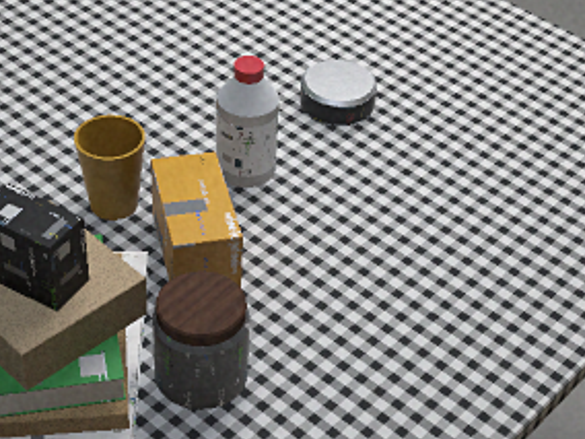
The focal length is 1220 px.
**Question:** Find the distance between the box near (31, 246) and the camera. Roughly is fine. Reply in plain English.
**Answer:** From the lens, the box near (31, 246) is about 94 centimetres away.

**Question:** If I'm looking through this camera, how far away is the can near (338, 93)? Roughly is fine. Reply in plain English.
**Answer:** Along the camera's viewing axis, the can near (338, 93) is 135 centimetres out.

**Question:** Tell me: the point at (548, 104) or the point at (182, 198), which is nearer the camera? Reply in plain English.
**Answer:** Of the point at (548, 104) and the point at (182, 198), nearest the camera position is the point at (182, 198).

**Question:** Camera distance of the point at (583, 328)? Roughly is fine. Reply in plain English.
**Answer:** From the viewpoint of this photo, the point at (583, 328) is 116 centimetres away.

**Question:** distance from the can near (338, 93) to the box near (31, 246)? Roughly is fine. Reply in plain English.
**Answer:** The estimated distance from the box near (31, 246) to the can near (338, 93) is 51 centimetres.

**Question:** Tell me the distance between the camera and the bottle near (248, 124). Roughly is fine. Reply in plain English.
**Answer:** The z-distance from the camera to the bottle near (248, 124) is 122 centimetres.

